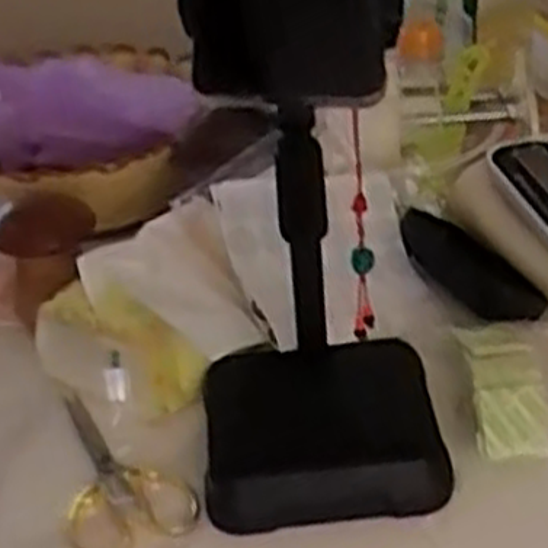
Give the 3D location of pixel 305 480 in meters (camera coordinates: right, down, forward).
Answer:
(0.015, 0.100, 0.512)

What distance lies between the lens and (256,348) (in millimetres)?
596

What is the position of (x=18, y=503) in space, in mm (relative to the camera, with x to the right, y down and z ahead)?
(-135, 122, 566)

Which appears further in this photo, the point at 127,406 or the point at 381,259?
the point at 381,259

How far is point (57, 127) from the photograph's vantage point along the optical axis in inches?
30.03

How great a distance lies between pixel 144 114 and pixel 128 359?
0.24 metres

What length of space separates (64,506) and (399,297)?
23.9 centimetres

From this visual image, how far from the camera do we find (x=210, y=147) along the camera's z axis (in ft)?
2.29

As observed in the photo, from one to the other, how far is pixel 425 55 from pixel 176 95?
0.18 meters

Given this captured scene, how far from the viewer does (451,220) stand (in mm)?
726

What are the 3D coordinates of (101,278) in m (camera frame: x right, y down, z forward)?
(-0.096, 0.003, 0.598)

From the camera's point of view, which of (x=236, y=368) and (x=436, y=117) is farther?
(x=436, y=117)

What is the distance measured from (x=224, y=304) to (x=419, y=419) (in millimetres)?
130

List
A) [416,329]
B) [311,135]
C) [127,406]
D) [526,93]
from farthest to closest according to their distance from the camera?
[526,93], [416,329], [127,406], [311,135]

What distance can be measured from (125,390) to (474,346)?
0.19m

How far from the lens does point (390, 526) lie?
1.708ft

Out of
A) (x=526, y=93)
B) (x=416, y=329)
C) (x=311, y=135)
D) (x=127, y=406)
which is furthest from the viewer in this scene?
(x=526, y=93)

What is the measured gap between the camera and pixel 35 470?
590mm

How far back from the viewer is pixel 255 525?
1.695ft

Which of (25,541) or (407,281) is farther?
(407,281)

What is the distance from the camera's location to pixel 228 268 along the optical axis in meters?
0.64

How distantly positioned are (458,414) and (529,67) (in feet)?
1.05

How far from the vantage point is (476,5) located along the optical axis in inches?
32.20
